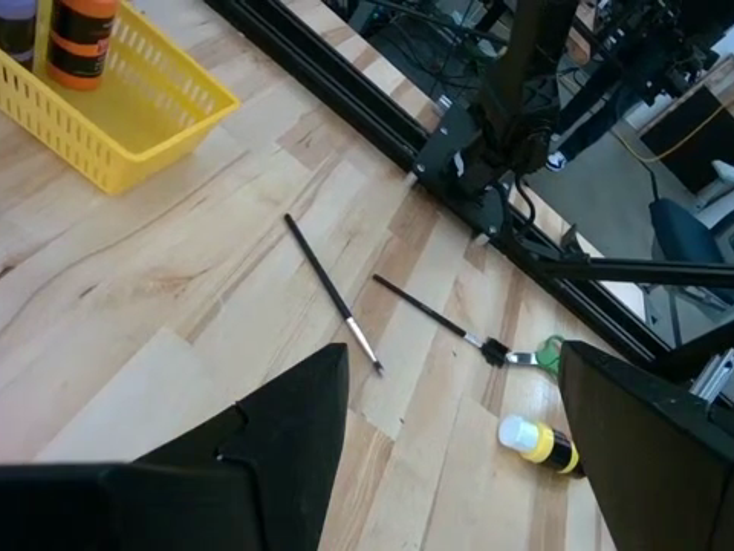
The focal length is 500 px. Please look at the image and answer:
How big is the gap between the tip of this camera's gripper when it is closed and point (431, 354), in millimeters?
329

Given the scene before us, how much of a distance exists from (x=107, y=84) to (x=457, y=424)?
15.07 inches

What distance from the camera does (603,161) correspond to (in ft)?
12.016

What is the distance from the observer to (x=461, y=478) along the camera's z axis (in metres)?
0.375

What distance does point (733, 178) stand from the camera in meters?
2.092

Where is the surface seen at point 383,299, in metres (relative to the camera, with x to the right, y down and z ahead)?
(0.015, 0.021, 0.436)

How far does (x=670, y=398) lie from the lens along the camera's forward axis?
72mm

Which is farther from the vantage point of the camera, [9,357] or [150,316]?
[150,316]

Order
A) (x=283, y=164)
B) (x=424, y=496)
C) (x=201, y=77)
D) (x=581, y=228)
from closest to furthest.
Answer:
(x=424, y=496)
(x=201, y=77)
(x=283, y=164)
(x=581, y=228)

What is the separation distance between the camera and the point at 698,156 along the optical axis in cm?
430.2

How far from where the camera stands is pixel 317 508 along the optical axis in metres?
0.083

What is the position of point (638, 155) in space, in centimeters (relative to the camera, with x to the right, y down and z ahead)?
(246.8, -109.5, 426.9)

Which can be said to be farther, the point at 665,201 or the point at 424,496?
the point at 665,201

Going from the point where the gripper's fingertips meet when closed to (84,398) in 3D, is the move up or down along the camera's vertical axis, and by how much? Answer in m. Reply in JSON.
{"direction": "down", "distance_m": 0.046}

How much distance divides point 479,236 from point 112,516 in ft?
1.786

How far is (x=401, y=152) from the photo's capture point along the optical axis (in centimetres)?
55.5

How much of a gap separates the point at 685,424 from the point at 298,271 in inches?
13.92

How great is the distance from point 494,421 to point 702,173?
16.661 ft

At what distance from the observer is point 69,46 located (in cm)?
35.3

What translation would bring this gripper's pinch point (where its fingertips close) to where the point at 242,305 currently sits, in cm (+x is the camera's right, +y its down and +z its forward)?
(-10.8, 0.1, 25.1)

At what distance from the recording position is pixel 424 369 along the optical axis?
0.416 meters

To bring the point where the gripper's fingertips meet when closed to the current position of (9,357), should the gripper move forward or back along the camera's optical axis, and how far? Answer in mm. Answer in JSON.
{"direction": "forward", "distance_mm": 163}

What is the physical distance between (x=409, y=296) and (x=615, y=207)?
10.889 ft

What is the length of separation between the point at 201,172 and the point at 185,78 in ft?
0.227

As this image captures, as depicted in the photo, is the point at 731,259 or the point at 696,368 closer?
the point at 696,368

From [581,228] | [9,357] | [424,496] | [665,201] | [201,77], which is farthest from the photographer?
[581,228]

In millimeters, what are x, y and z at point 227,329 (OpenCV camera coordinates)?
(-93, 37, 343)
